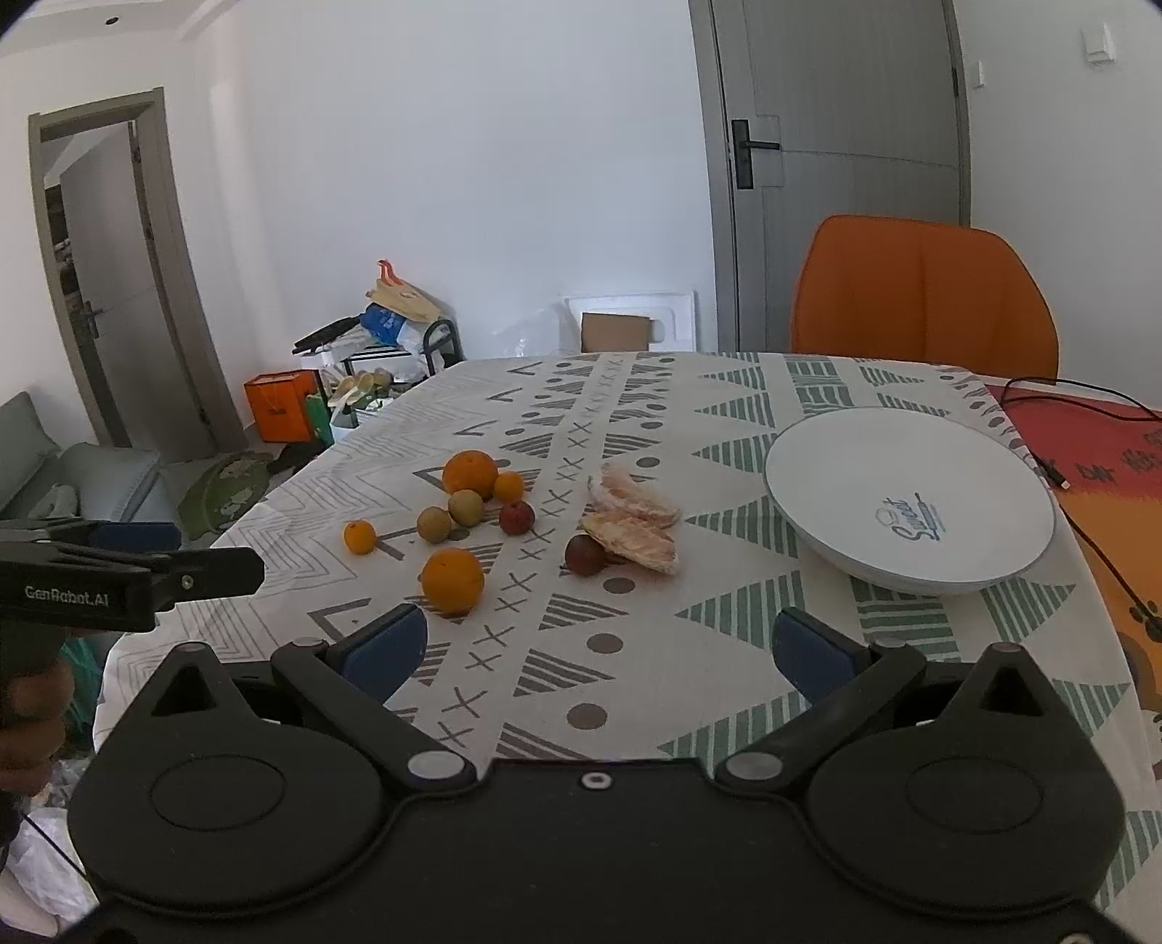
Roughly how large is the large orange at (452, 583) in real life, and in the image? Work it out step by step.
Real span ≈ 4.2 cm
Edges: (443, 549), (462, 617)
Span in the image = √((462 - 443)² + (617 - 549)²) = 71 px
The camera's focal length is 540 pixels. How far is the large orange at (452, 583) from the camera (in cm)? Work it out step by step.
Distance = focal length · real span / span in the image = 540 · 4.2 / 71 = 31.9 cm
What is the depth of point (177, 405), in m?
2.30
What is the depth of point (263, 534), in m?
0.41
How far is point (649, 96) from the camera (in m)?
1.43
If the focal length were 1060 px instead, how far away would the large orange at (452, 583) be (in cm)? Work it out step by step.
Distance = focal length · real span / span in the image = 1060 · 4.2 / 71 = 62.7 cm
